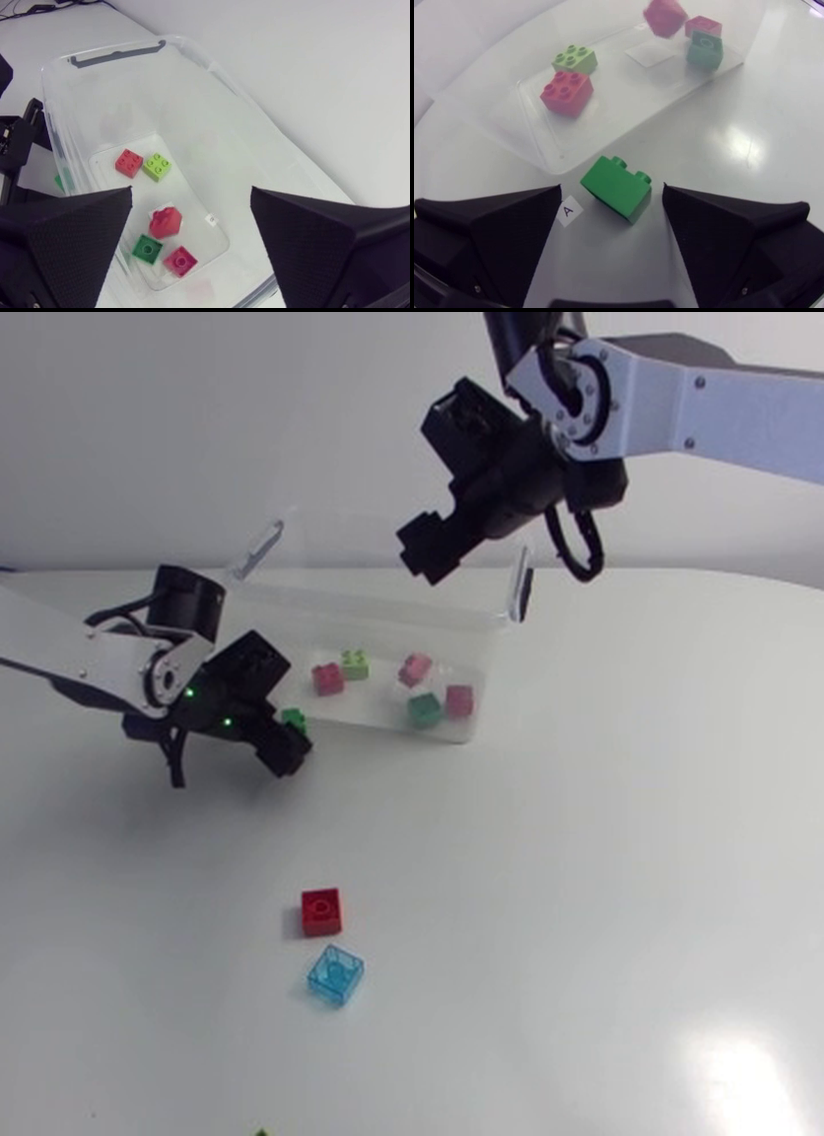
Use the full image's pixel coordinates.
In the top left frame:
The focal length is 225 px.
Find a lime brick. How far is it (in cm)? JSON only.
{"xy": [158, 166], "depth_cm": 32.7}
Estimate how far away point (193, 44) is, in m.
0.266
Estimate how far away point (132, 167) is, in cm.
31.7
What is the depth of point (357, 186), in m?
0.402
